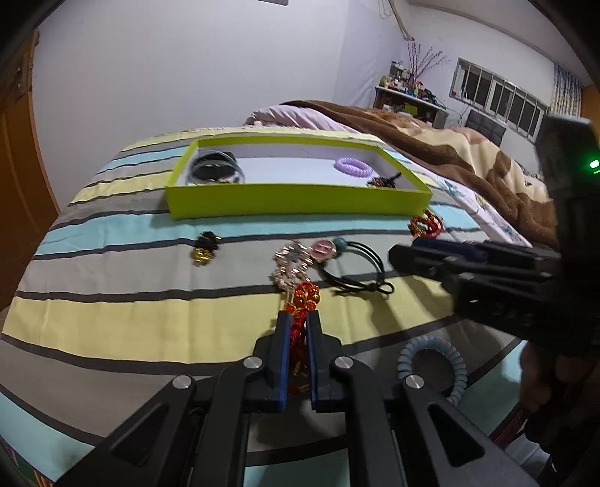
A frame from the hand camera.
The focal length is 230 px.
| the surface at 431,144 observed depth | 63.3 cm |
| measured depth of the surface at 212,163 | 25.4 cm |
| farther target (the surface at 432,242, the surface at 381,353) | the surface at 432,242 |
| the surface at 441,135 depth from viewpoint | 65.4 cm |
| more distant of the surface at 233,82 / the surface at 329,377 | the surface at 233,82 |
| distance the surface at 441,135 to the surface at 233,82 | 114.4 cm |
